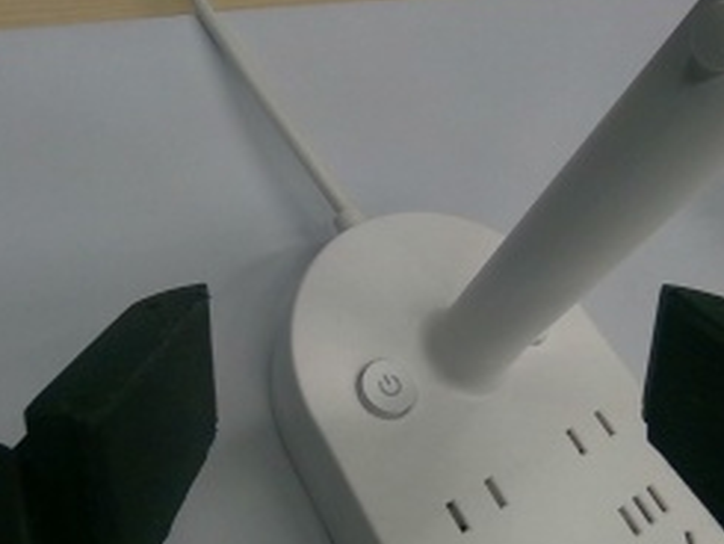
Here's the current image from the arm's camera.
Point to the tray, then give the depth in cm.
not in view
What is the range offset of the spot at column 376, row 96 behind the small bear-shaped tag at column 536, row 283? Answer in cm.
not in this picture
Estimate how far from the lens the power button is. Answer in cm.
16.6 centimeters
